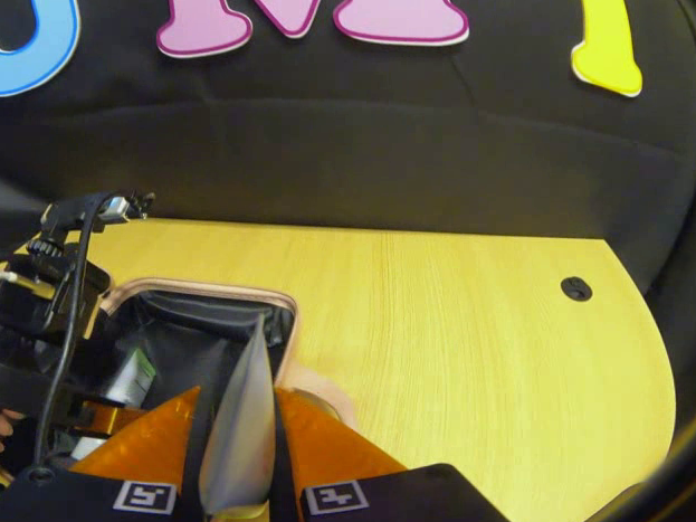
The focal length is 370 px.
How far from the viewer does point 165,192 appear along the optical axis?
519 mm

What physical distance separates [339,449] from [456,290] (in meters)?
0.41

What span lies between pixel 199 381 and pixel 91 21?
0.53 metres

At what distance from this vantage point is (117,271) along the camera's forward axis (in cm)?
47.9

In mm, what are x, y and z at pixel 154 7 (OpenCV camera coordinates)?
(-200, -348, 280)

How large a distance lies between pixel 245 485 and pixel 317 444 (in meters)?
0.03

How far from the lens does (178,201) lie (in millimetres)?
535

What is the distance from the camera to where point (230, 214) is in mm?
555

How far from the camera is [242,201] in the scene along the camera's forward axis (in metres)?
0.53

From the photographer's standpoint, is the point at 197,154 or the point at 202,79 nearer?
the point at 202,79

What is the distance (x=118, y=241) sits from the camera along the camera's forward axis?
1.781ft

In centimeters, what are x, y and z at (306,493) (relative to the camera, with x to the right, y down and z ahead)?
(-0.4, 6.4, 7.1)

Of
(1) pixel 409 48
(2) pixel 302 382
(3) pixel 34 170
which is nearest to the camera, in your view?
(2) pixel 302 382

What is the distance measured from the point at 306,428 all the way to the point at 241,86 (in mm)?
424

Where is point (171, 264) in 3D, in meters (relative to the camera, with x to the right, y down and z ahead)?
(-0.269, 0.009, 0.503)

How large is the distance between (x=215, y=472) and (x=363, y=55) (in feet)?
1.43

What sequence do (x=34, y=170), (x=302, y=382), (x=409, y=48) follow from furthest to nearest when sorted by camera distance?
(x=34, y=170), (x=409, y=48), (x=302, y=382)

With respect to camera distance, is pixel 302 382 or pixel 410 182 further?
pixel 410 182

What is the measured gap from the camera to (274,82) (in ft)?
1.24

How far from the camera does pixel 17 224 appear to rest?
19.71 inches

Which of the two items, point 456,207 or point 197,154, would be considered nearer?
point 197,154

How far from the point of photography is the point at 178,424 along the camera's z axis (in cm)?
10.4

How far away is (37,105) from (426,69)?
0.58 meters
